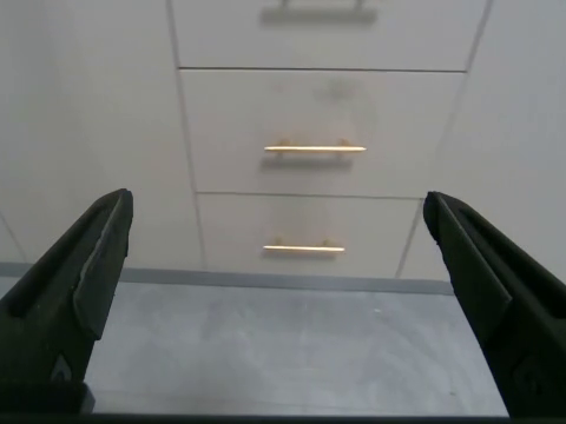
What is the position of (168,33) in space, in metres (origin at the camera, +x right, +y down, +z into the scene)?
(-0.151, -0.234, 0.494)

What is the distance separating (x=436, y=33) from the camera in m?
0.50

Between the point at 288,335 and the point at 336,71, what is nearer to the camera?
the point at 336,71

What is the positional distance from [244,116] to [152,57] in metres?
0.15

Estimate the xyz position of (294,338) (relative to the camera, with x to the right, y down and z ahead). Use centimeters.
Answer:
(2.1, 25.9, 79.3)

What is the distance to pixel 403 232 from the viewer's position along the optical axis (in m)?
0.71

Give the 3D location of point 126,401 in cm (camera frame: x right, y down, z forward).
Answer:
(-29.0, 35.2, 69.4)

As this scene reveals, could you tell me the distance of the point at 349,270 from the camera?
0.78m

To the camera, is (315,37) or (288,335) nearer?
(315,37)

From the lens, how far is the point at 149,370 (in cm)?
73.9

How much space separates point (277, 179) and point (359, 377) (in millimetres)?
407

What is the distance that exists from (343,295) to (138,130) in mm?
557

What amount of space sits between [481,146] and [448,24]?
19.6cm

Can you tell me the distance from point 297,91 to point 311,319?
490mm

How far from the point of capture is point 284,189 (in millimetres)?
650

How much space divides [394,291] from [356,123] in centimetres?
45.9

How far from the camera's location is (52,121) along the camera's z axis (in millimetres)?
583

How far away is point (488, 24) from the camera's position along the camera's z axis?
49.3cm

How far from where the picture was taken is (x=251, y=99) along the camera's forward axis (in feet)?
1.81

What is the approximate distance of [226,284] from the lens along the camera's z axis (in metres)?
0.89
